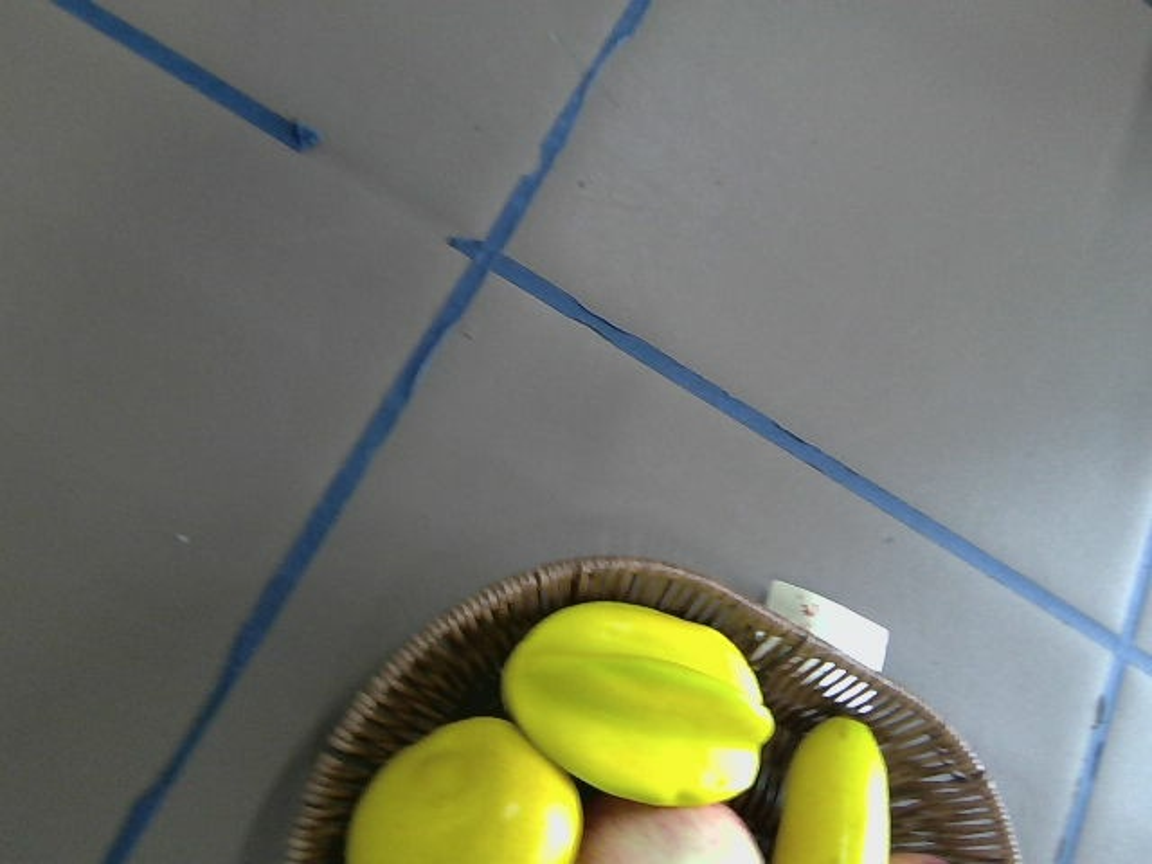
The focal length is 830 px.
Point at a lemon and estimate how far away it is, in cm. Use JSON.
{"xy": [470, 792], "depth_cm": 27.1}
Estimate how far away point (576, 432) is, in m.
0.377
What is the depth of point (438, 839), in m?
0.263
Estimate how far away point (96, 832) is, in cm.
29.7
